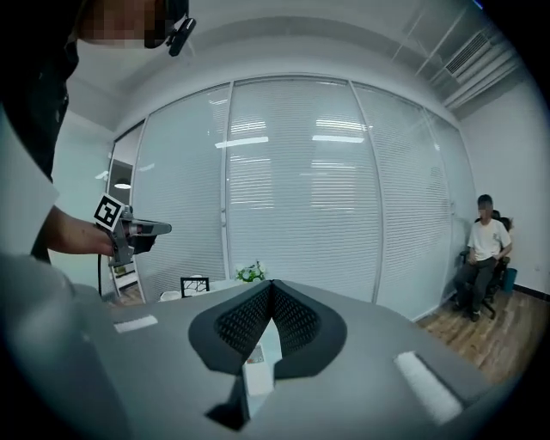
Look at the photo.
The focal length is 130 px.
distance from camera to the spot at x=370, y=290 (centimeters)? Its depth is about 78.0 cm.
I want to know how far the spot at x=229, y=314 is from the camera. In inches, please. It's about 2.4 in away.
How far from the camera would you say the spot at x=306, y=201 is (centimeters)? It's 81.3 cm away.
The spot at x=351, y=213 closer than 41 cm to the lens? no
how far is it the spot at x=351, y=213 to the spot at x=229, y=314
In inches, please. Just about 35.8 in.
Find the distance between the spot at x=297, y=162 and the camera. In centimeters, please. That's 81.6 cm.
